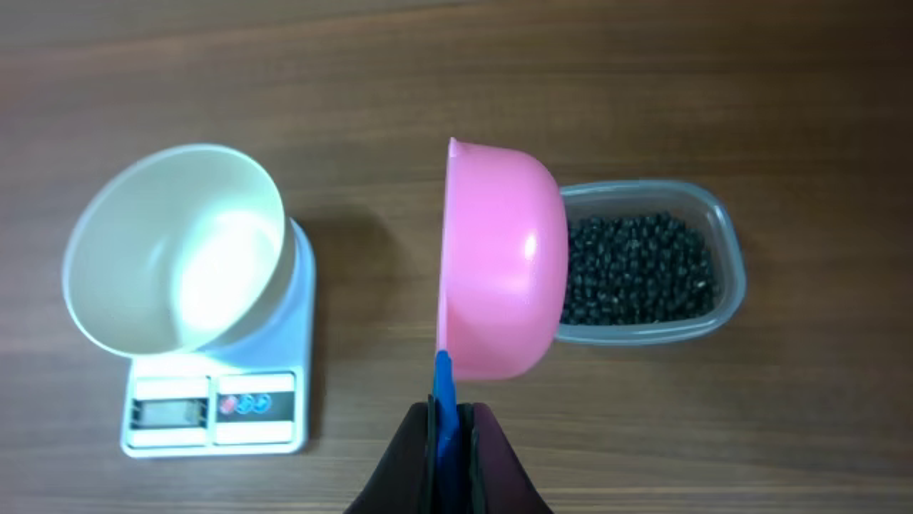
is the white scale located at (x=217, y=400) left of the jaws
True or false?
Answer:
True
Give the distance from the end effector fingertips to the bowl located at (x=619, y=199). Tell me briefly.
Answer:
Roughly 30.6 cm.
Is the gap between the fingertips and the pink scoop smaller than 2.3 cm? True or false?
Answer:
False
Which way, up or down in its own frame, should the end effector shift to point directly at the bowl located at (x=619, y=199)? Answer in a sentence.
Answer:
You'd move down.
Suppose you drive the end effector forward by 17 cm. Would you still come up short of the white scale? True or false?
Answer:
True
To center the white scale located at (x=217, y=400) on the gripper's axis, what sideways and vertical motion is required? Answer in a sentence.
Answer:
You'd move 19.2 cm left and 19.1 cm down.
